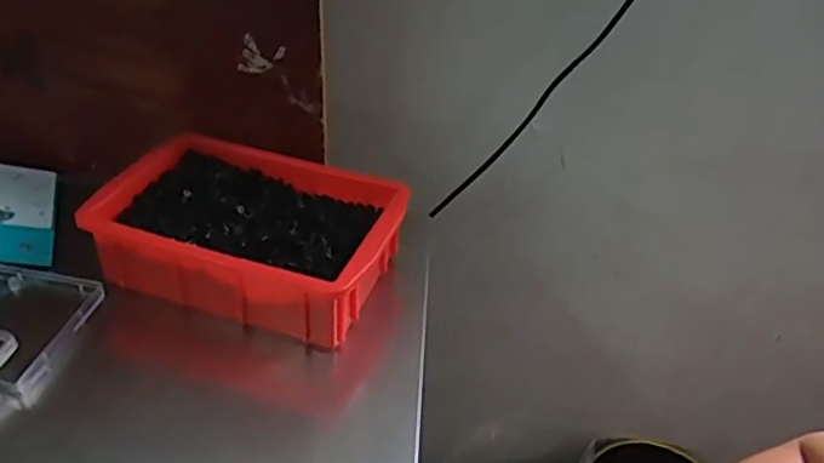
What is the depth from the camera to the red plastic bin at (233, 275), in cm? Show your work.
Edge pixels: (102, 187), (384, 271)
Real span parallel to the image plane ≈ 21.5 cm
Span in the image = sqrt((384 - 102)^2 + (271 - 187)^2) = 294 px
Focal length ≈ 690 px
Distance = focal length * real span / span in the image = 690 * 21.5 / 294 = 50.5 cm
